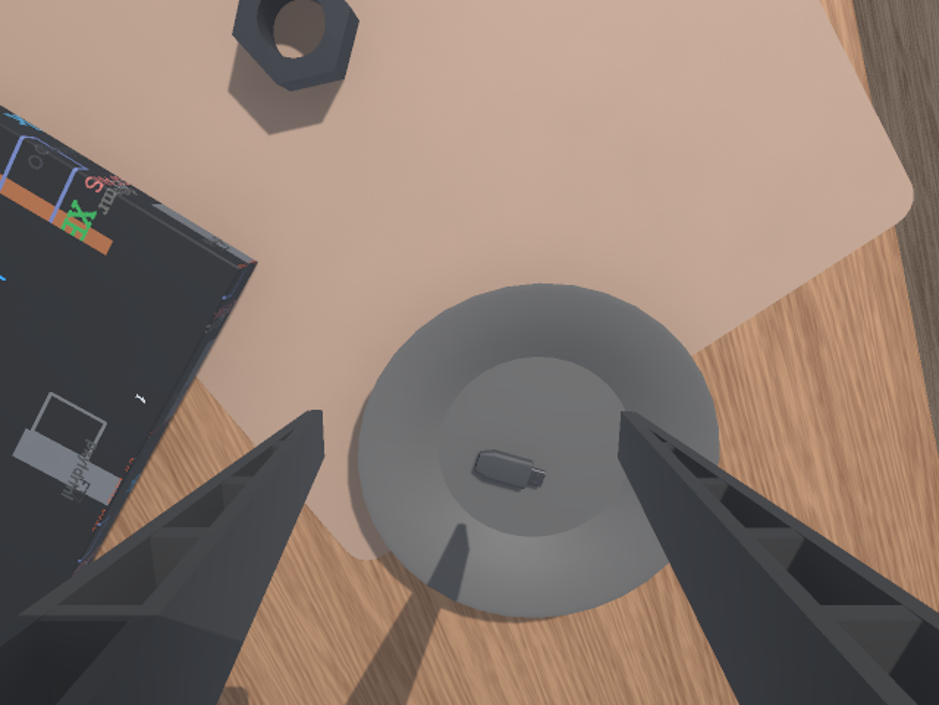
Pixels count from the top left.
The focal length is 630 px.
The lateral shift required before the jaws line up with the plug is 18 millimeters right.
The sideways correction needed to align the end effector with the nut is 60 millimeters left.
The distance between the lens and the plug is 287 millimeters.
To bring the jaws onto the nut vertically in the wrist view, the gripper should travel 108 millimeters up.
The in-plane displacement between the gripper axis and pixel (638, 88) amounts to 69 millimeters right and 105 millimeters up.
